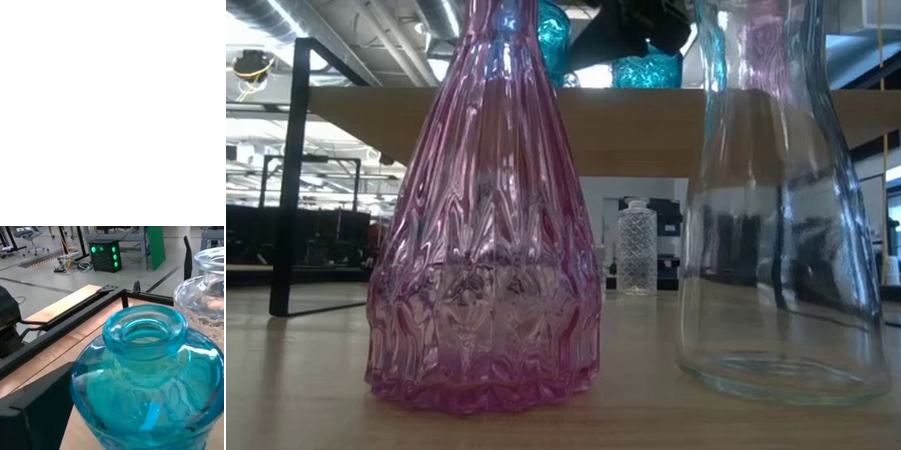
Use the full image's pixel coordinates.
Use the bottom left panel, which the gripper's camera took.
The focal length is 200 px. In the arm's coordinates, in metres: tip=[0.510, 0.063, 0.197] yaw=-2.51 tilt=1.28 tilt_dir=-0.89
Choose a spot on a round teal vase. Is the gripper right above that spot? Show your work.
Round teal vase: at (149, 375)
Where the gripper would land: (152, 370)
Offset right in the image ≈ -0.001 m
Offset up in the image ≈ -0.024 m
Image right, in the arm's axes = (cos(yaw), sin(yaw)) = (cos(-2.51), sin(-2.51)) = (-0.807, -0.590)
Image up, in the arm's axes = (-sin(yaw), cos(yaw)) = (0.590, -0.807)
Move = offset right * image right + offset up * image up = -0.001 * (-0.807, -0.590) + (-0.024) * (0.590, -0.807) = (-0.013, 0.020) m
Target = tip + move = (0.510, 0.063) + (-0.013, 0.020) = (0.497, 0.083) m
Distance to move = sqrt((-0.013)^2 + 0.020^2) = 0.024 m
Lined up (within 0.02 m)? 0.024 >= 0.02, so no
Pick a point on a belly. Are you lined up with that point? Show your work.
Belly: at (81, 390)
Where the gripper would land: (152, 370)
Offset right in the image ≈ -0.028 m
Offset up in the image ≈ -0.025 m
Image right, in the arm's axes = (cos(yaw), sin(yaw)) = (cos(-2.51), sin(-2.51)) = (-0.807, -0.590)
Image up, in the arm's axes = (-sin(yaw), cos(yaw)) = (0.590, -0.807)
Move = offset right * image right + offset up * image up = -0.028 * (-0.807, -0.590) + (-0.025) * (0.590, -0.807) = (0.008, 0.037) m
Target = tip + move = (0.510, 0.063) + (0.008, 0.037) = (0.518, 0.100) m
Distance to move = sqrt(0.008^2 + 0.037^2) = 0.038 m
Lined up (within 0.02 m)? 0.038 >= 0.02, so no
